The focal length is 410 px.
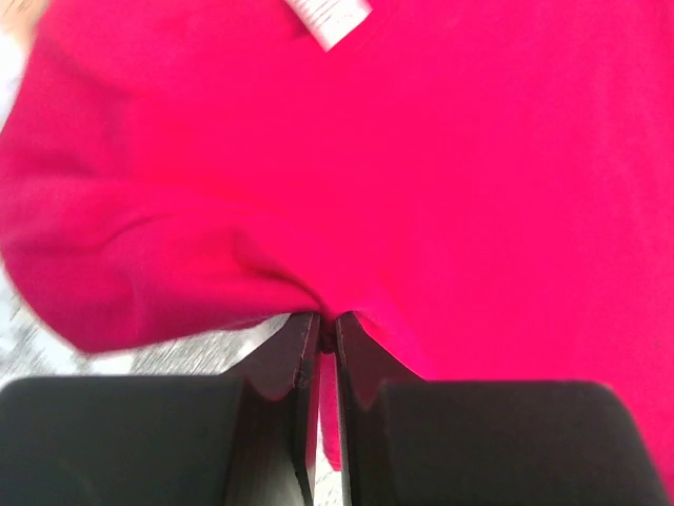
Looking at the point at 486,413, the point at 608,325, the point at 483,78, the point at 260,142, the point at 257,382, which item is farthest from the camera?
the point at 608,325

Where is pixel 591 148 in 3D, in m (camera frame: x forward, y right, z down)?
(0.255, 0.164, -0.068)

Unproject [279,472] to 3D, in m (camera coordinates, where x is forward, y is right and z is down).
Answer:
(0.063, -0.008, 0.033)

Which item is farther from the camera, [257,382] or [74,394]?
[257,382]

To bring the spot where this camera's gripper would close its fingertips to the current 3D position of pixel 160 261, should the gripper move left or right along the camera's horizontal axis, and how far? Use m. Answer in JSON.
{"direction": "left", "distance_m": 0.068}

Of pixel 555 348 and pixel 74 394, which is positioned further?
pixel 555 348

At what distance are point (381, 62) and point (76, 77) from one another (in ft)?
0.459

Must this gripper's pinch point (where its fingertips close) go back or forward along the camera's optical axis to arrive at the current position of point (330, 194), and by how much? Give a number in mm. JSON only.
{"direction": "forward", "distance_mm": 66}

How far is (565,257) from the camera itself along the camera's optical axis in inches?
10.77

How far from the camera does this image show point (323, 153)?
21.2cm

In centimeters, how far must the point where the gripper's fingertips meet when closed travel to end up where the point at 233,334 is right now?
8.7

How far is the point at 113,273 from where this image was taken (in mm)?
175

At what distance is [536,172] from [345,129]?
12.5 cm

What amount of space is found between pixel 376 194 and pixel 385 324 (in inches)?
2.74

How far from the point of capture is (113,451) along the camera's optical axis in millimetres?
30

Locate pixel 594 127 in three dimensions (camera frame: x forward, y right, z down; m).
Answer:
(0.252, 0.164, -0.080)

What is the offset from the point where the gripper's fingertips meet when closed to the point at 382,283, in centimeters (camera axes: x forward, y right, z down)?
(8.2, 3.2, -0.3)

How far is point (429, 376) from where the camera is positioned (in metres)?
0.260

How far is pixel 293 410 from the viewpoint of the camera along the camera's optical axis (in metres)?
0.074

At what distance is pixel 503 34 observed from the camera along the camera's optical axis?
0.723 ft

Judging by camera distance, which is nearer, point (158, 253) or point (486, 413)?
point (486, 413)

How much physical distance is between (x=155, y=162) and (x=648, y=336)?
361 mm

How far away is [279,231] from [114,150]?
0.079 metres

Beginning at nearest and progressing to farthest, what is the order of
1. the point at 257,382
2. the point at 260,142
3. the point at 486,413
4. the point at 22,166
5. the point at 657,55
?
the point at 486,413
the point at 257,382
the point at 22,166
the point at 260,142
the point at 657,55

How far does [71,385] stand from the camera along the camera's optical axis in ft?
0.110

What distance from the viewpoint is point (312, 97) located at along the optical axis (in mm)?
204

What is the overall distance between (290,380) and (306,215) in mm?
140
